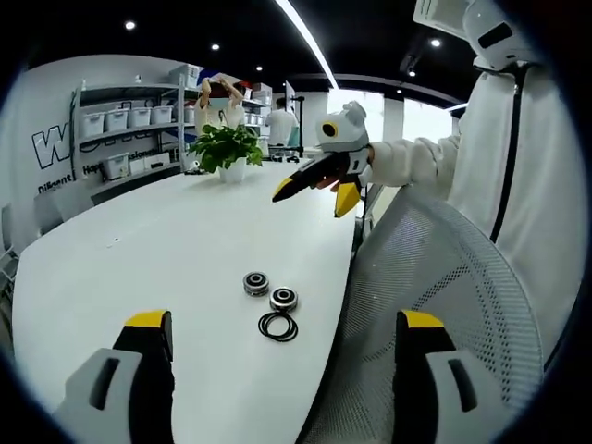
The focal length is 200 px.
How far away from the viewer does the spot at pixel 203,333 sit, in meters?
0.217 meters
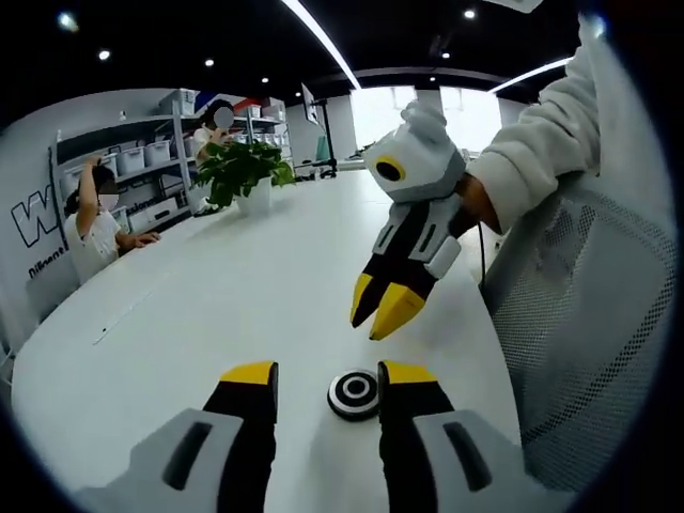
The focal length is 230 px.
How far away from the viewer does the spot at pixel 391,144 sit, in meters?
0.155 meters
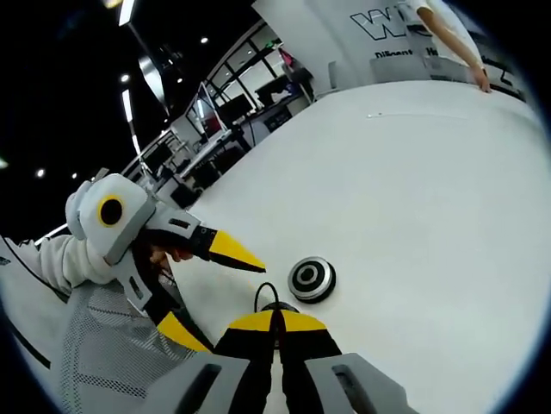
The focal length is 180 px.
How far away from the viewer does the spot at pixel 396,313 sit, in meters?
0.107 meters
